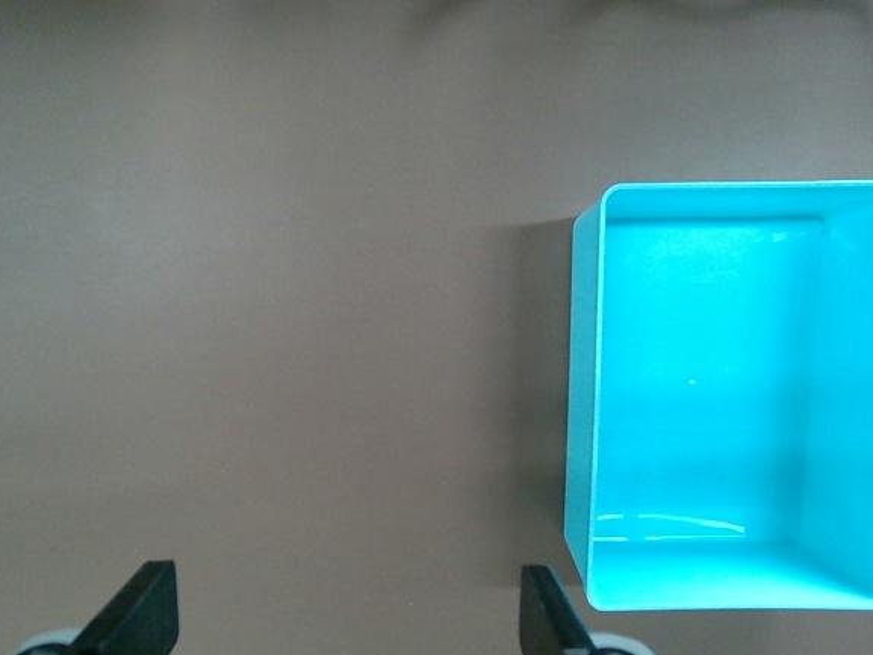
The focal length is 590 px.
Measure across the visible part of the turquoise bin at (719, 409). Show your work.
Physical size: about 31.9 cm
Opposite edges: (718, 183), (718, 607)
Apparent size = 607 - 183 = 424 px
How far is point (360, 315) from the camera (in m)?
0.52
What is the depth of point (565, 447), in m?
0.54
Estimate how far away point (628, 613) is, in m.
0.56
